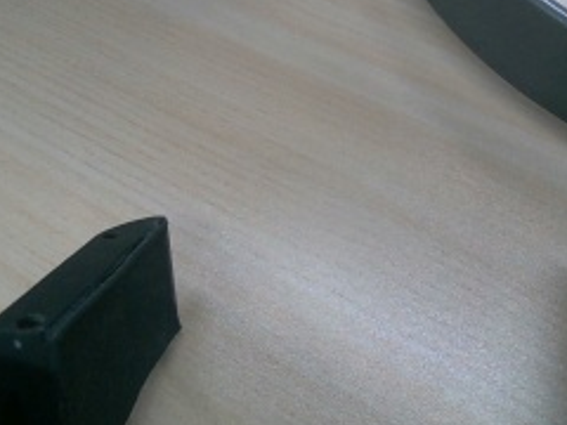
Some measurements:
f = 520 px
depth reading for the surface at [79, 90] ... 13.8 cm
est. distance the surface at [230, 83] to the surface at [277, 140] ... 2.2 cm
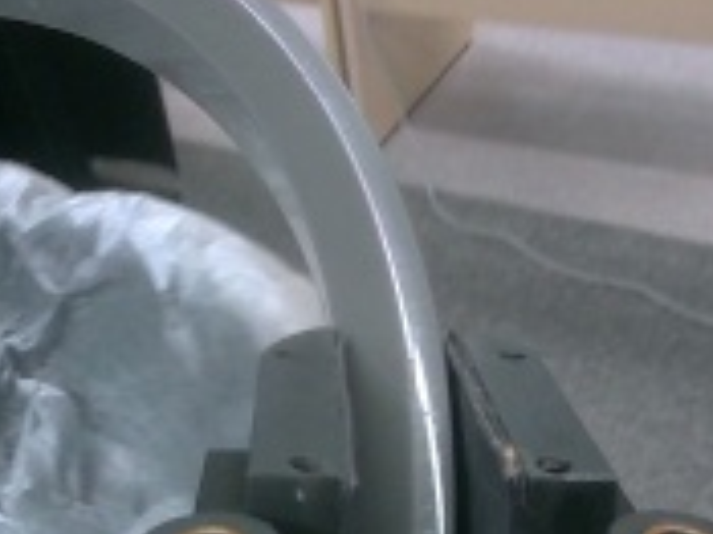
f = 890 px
depth reading for the surface at [425, 148] ... 188.2 cm
est. distance the surface at [535, 42] to the surface at [653, 287] ... 89.9 cm
